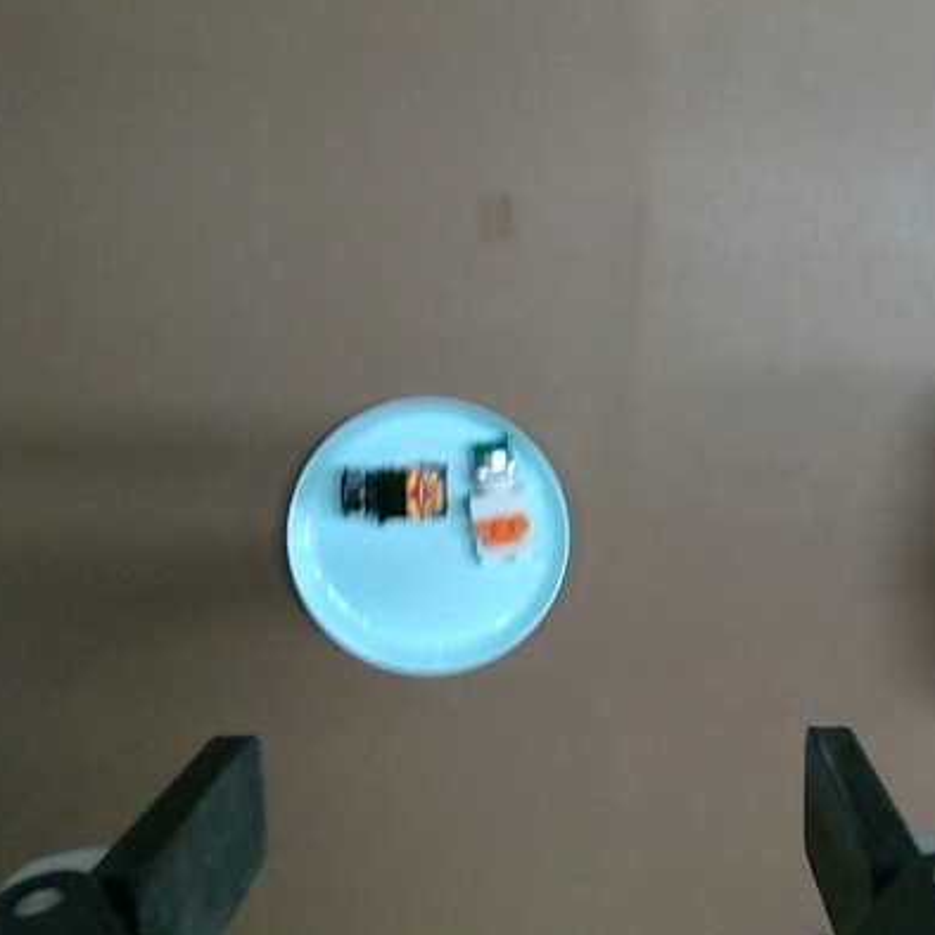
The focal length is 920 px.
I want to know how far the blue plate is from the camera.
62.0cm.
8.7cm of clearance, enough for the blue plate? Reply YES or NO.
NO.
